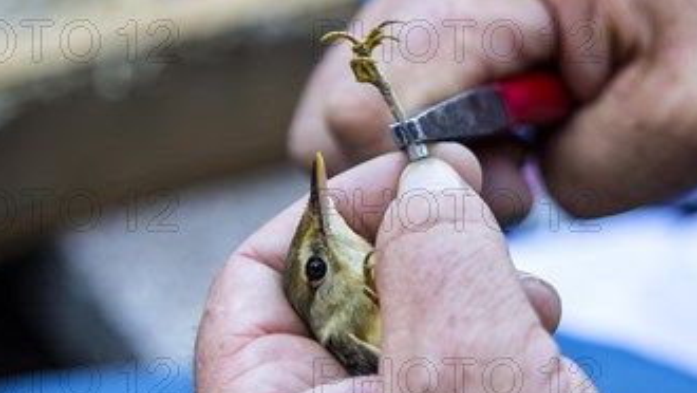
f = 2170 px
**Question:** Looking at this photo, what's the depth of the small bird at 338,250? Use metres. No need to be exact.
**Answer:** Roughly 0.54 meters

